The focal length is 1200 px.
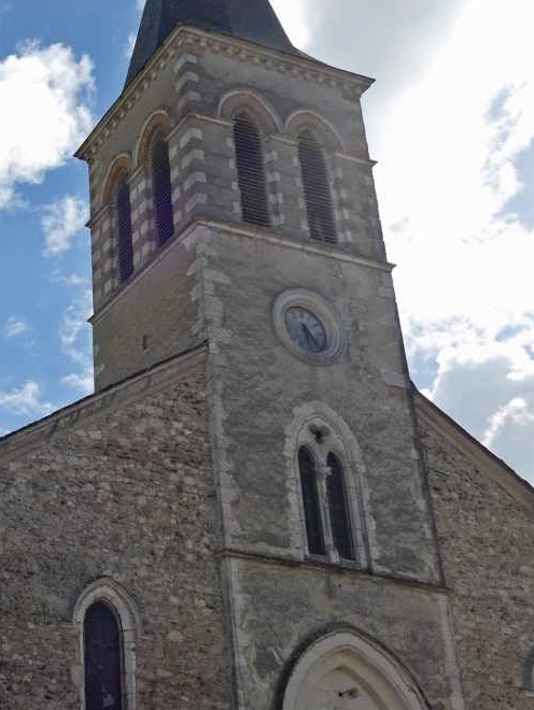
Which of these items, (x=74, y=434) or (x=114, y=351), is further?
(x=114, y=351)

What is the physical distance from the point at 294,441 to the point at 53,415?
436 centimetres

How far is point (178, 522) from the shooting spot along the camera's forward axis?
1820 cm

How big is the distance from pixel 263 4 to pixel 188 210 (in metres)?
7.29

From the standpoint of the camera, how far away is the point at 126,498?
1790 centimetres

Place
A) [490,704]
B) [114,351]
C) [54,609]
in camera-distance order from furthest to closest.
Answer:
[114,351] → [490,704] → [54,609]

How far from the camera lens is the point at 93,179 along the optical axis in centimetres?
2699

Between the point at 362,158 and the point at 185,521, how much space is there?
1005cm

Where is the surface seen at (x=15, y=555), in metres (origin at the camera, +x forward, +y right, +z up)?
(16.40, -3.49, -2.78)

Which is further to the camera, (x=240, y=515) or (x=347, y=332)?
(x=347, y=332)

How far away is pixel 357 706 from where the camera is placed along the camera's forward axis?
60.2ft

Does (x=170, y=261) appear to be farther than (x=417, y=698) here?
Yes

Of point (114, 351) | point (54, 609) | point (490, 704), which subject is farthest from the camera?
point (114, 351)

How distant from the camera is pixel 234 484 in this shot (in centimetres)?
1890

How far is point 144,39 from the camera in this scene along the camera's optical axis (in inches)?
1061

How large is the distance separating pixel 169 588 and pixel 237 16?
13.6 m

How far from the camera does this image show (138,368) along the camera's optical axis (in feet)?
74.2

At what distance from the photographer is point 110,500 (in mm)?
17721

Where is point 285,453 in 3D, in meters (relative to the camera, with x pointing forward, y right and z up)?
(19.82, 0.31, -1.63)

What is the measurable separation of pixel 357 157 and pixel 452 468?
23.5 feet

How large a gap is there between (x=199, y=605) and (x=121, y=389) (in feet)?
11.7

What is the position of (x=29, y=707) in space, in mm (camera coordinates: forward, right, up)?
(15406, -3112, -4623)

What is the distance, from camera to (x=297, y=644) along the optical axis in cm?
1799
